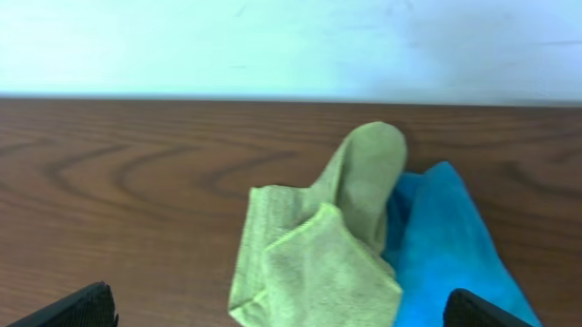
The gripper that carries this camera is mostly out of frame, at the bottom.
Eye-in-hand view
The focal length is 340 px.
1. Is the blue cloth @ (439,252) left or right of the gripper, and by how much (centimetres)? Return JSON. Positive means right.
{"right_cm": 12.0}
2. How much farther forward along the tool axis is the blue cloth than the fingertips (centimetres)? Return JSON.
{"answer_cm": 13.8}
